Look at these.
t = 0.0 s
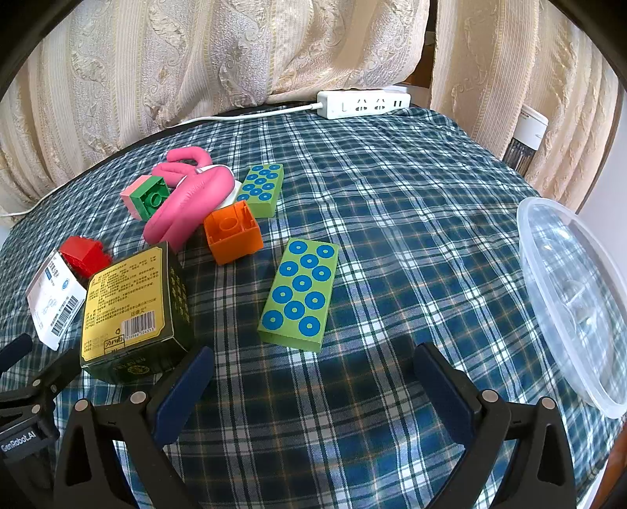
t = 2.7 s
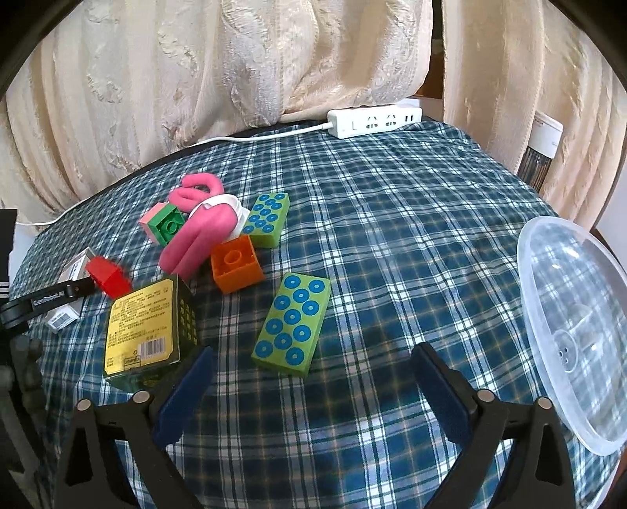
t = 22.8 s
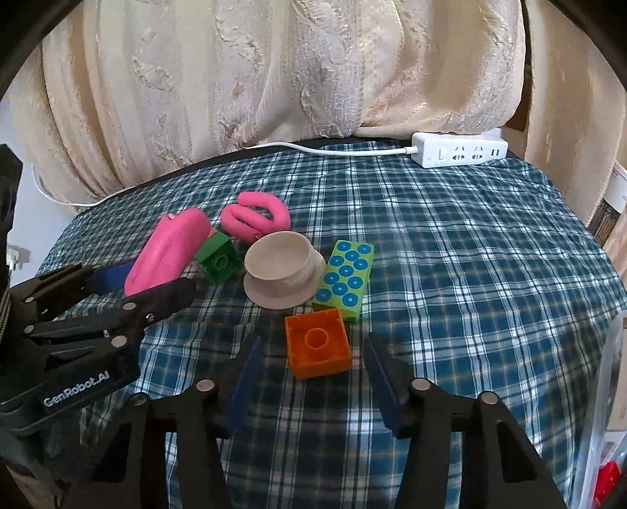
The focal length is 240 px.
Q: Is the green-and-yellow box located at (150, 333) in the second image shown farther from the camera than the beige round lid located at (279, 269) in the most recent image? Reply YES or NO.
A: NO
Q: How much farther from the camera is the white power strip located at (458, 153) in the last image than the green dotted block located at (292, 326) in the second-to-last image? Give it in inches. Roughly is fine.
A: 5 inches
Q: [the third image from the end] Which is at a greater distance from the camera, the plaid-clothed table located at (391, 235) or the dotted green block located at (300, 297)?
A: The plaid-clothed table
